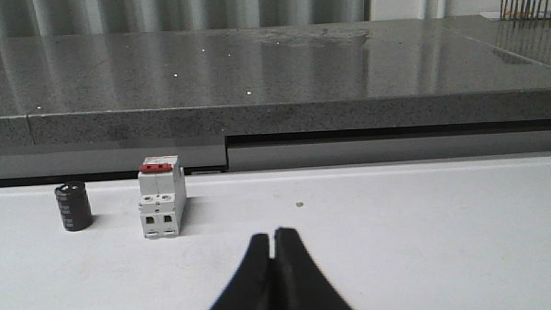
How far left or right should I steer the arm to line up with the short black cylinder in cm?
left 21.0
